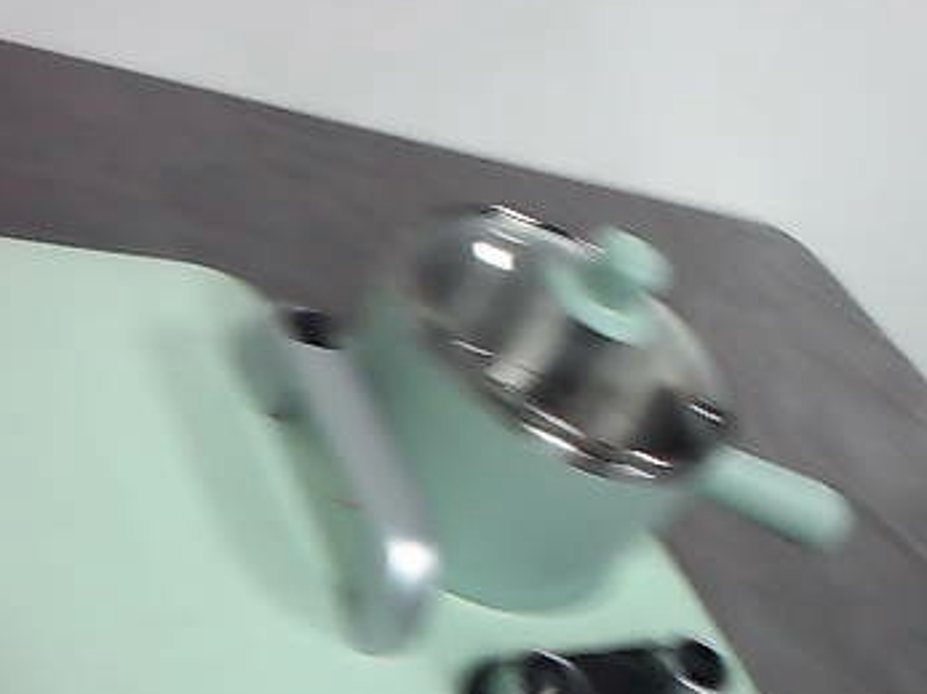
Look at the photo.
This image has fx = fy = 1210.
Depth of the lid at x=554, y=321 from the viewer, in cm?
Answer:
The depth is 47.0 centimetres.
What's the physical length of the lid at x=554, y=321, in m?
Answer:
Roughly 0.149 metres.
